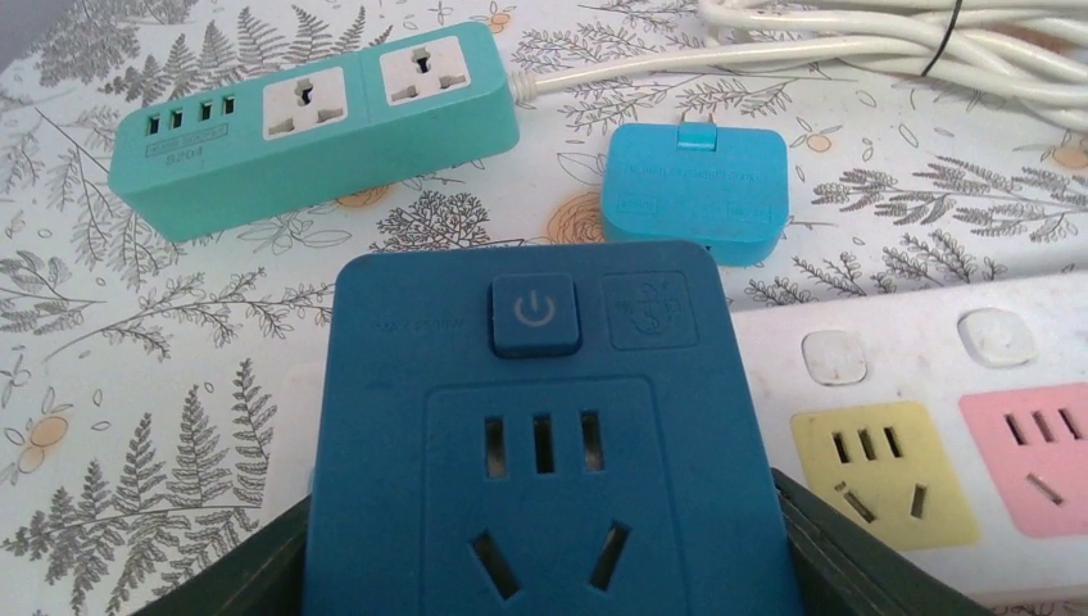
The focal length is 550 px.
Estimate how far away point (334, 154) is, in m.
0.214
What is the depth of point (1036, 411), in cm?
13.4
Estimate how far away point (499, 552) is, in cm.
7.1
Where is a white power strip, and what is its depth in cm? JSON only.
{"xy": [885, 349], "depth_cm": 14.6}
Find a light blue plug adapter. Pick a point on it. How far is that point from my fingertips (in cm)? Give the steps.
Where the fingertips would meet: at (557, 508), depth ≈ 9.5 cm
Light blue plug adapter: at (697, 176), depth ≈ 19.8 cm
Ahead = object depth - fingertip depth = 19.8 - 9.5 = 10.3 cm
Right of the fingertips ≈ 5.2 cm
Down from the fingertips ≈ -8.3 cm
Straight-line distance = √(ahead² + right² + down²) = √(10.3² + 5.2² + (-8.3)²) = 14.2 cm
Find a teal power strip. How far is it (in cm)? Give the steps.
Location: (246, 150)
Edges: (110, 189), (508, 80)
Apparent size = √((508 - 110)² + (189 - 80)²) = 413 px
True size ≈ 15.6 cm
Distance = focal length × true size / apparent size = 550 × 15.6 / 413 = 20.8 cm
